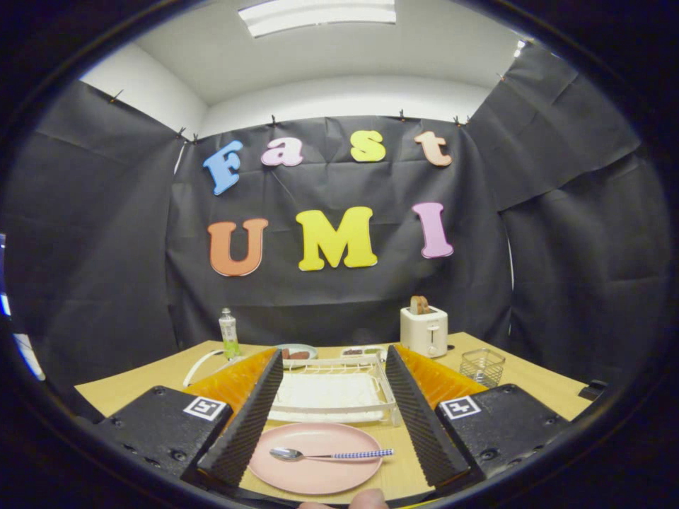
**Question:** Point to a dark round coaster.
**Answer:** Dark round coaster not found

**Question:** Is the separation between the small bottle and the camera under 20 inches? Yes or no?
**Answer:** No

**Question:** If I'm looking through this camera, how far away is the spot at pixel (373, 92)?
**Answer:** 49.1 inches

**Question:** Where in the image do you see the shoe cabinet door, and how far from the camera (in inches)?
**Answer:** No shoe cabinet door visible

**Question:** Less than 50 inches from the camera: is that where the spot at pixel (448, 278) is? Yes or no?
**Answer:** Yes

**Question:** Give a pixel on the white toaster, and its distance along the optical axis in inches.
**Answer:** (424, 329), 24.3 inches

